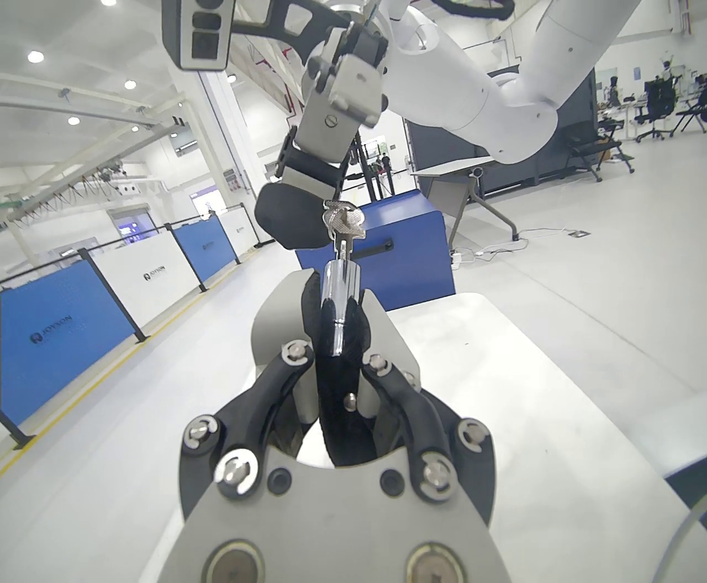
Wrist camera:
Compare the depth of pixel (378, 17) and the key at pixel (346, 227); which is closer to the camera? Answer: The key at pixel (346, 227).
Quick one: pixel (398, 372) or the lock at pixel (339, 286), which is farther out from the camera? Answer: The lock at pixel (339, 286).
How far apart, point to point, are the lock at pixel (339, 286) and the key at pixel (346, 227) in cm? Answer: Roughly 3.6 centimetres.
290 centimetres — is pixel (172, 93) closer than that to the camera? (Y/N) Answer: N.
From where the camera sits, does pixel (83, 370) lie nearer than pixel (154, 507)? (Y/N) Answer: N.
In the actual world, pixel (378, 17) is how far from pixel (398, 372) in cm? Answer: Roughly 26.9 centimetres.
Checking: how far is pixel (83, 370) from pixel (191, 141) in cm? Answer: Roughly 499.2 centimetres.
For pixel (191, 141) and pixel (78, 435), which is farther from the camera? Answer: Pixel (191, 141).
